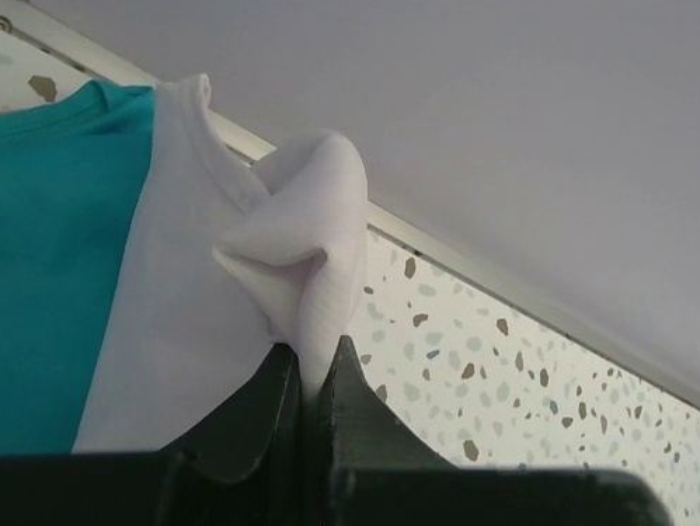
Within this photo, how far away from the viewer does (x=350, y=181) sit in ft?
0.463

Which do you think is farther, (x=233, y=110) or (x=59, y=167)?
(x=233, y=110)

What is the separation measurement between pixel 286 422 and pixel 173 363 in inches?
3.87

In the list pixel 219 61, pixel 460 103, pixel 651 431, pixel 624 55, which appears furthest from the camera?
pixel 651 431

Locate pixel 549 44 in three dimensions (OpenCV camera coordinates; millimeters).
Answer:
(109, -119, 295)

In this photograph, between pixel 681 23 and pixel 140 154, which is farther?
pixel 140 154

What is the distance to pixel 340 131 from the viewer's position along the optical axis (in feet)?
1.387

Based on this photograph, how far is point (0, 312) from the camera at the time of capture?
0.273 metres

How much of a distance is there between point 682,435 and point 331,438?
2.584 feet

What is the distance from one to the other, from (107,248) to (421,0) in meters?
0.217

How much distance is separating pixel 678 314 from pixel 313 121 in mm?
425

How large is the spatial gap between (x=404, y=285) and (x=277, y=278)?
0.366m

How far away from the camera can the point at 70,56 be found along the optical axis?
1.256ft

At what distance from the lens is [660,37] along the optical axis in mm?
272

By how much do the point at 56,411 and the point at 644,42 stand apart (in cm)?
35.3

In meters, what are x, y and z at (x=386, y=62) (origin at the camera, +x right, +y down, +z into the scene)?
(0.023, -0.126, 0.342)

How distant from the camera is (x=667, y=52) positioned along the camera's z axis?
27.9 centimetres

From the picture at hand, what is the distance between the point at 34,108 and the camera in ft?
1.047

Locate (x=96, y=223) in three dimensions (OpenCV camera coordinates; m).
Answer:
(-0.139, -0.022, 0.296)

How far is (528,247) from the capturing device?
1.691 feet

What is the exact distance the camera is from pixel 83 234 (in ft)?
0.963

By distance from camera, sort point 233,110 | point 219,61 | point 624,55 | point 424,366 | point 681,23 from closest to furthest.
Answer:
point 681,23
point 624,55
point 219,61
point 233,110
point 424,366

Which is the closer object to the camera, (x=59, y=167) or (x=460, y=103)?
(x=59, y=167)
